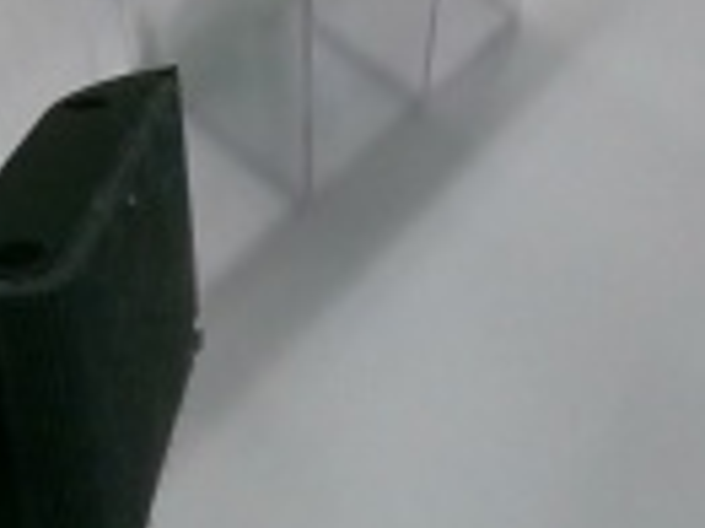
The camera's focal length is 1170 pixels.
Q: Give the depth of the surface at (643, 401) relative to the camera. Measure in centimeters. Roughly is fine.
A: I'd say 25 centimeters.
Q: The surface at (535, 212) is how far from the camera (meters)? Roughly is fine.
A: Looks like 0.27 meters.
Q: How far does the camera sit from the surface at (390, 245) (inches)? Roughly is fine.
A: 11 inches, roughly.
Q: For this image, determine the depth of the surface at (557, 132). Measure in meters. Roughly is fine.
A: I'd estimate 0.29 meters.
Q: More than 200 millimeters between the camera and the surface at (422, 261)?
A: Yes.
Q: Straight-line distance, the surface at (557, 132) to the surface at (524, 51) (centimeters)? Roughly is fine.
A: About 3 centimeters.
